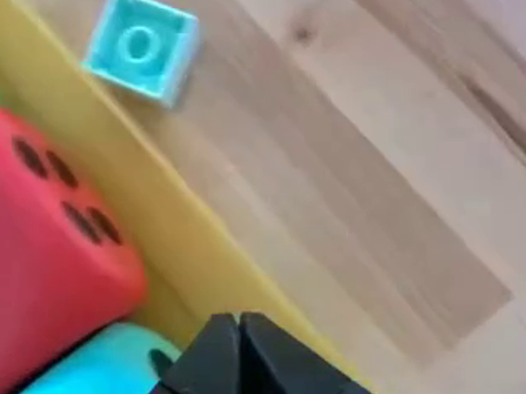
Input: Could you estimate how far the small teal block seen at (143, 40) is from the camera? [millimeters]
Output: Roughly 197 mm from the viewpoint.
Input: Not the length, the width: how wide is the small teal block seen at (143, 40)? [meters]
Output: Probably around 0.035 m.
